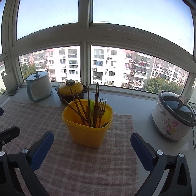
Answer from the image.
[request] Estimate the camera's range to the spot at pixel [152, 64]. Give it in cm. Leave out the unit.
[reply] 53
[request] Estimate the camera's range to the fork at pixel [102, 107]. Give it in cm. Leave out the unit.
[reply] 30
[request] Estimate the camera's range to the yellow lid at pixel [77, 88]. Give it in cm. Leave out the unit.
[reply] 49
